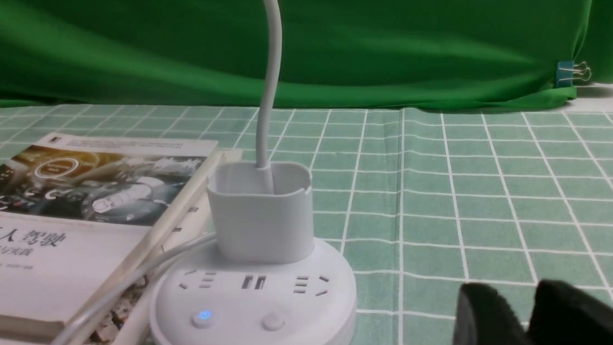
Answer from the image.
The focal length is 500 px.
Between point (249, 86) and point (136, 198), the more distant from the lens is point (249, 86).
Between point (361, 154) and point (340, 342), the more distant from the lens is point (361, 154).
Between point (211, 293) and point (487, 25), the more distant from the lens is point (487, 25).
